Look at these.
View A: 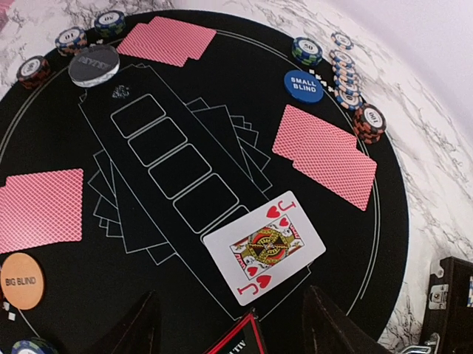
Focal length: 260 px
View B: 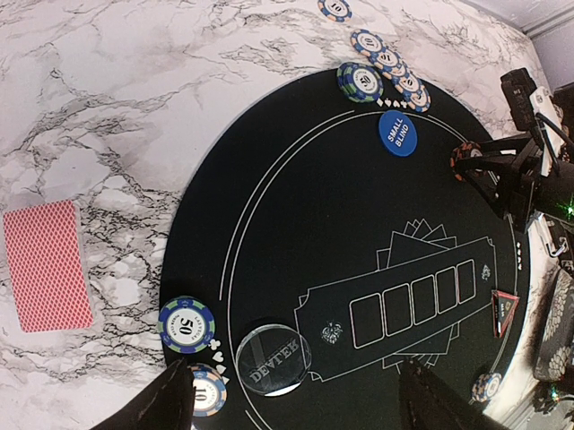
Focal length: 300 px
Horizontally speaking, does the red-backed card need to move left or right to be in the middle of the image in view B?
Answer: right
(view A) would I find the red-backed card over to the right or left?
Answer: left
